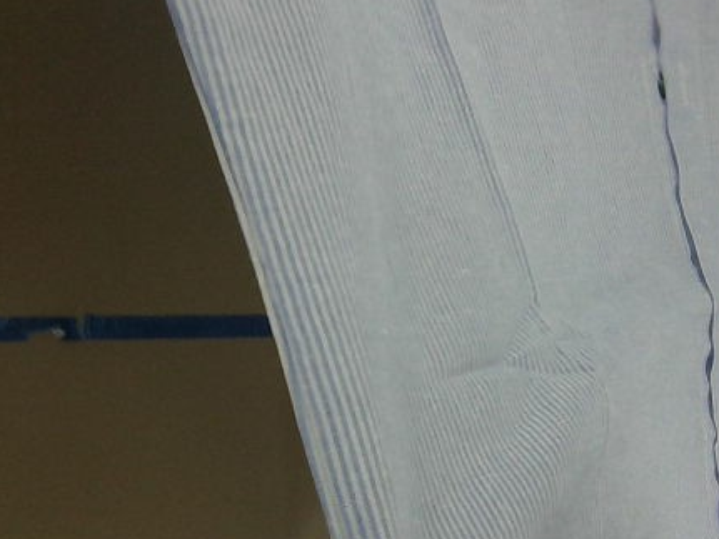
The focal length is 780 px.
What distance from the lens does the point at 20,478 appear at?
0.963 feet

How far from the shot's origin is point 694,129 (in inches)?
14.04

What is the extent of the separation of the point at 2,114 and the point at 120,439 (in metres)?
0.132

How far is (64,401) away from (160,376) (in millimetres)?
37

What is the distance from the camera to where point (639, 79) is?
34.3 cm

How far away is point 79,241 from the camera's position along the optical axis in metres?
0.299

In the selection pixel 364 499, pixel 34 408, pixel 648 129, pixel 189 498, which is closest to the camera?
pixel 364 499

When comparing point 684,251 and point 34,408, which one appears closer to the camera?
point 34,408

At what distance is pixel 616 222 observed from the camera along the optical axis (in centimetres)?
33.0

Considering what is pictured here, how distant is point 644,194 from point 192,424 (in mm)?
215

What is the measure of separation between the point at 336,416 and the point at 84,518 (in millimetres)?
187

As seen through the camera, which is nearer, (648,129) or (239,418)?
(239,418)

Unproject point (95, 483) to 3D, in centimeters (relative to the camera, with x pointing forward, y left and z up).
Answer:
(30.3, 10.4, -8.5)

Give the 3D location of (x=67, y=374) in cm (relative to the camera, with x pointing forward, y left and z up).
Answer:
(29.4, 11.2, -4.0)

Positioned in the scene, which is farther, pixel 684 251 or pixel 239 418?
pixel 684 251

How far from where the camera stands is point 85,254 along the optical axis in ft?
0.985

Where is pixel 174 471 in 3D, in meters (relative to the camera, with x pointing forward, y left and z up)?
(0.312, 0.075, -0.082)

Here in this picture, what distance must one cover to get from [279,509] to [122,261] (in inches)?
4.86

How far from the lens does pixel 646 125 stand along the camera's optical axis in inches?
13.50

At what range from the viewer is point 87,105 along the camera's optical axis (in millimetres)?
295

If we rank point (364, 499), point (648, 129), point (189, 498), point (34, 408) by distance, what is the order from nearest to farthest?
point (364, 499), point (34, 408), point (189, 498), point (648, 129)

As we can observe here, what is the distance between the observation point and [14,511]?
0.294 meters

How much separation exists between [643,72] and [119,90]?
0.221m
